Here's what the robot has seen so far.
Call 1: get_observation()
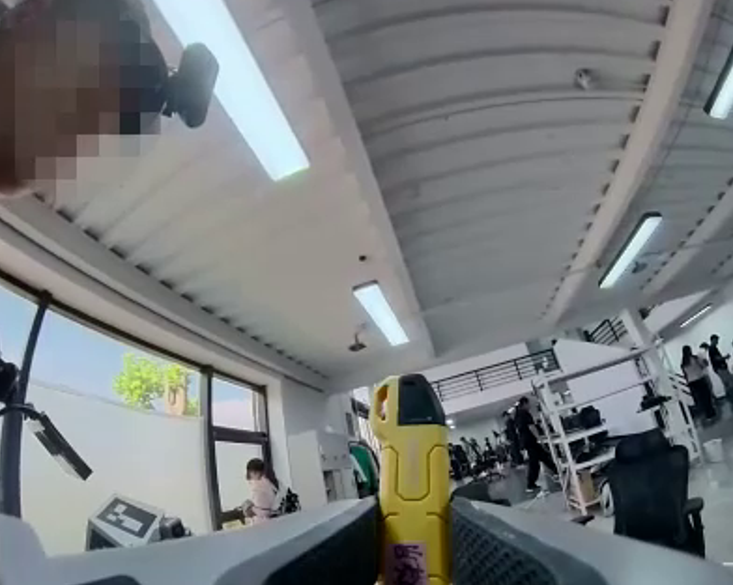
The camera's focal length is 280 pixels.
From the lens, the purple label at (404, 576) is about 0.2 feet away.
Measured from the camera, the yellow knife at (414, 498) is 0.3 feet away.
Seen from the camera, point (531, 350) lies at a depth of 16.6 feet.
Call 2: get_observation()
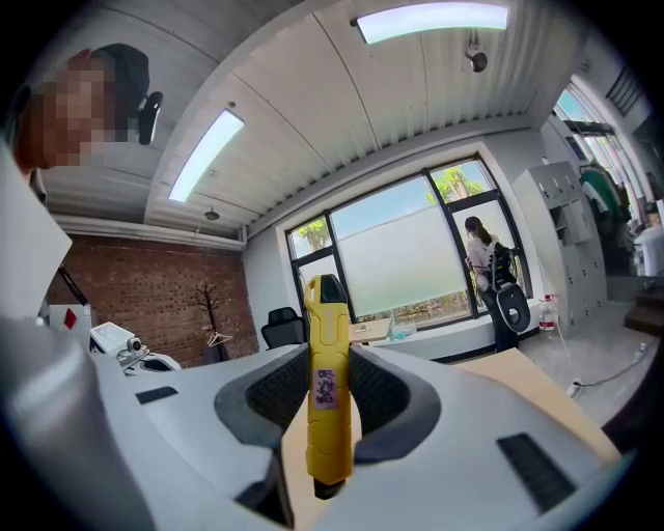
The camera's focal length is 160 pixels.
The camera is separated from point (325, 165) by 6.5 feet.
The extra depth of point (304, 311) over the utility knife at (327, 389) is 8.9 feet.
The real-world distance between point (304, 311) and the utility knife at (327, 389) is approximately 9.3 feet.
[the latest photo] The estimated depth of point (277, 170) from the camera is 6.1 feet.
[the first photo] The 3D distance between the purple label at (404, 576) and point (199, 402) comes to 10.6 feet.
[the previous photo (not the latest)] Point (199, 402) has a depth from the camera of 8.6 feet.
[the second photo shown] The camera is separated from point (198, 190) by 5.5 feet.
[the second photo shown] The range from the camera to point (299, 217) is 8.8 feet.
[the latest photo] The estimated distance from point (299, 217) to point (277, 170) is 3.0 feet.
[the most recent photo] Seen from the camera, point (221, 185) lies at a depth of 5.8 feet.
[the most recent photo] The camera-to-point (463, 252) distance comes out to 5.6 feet.
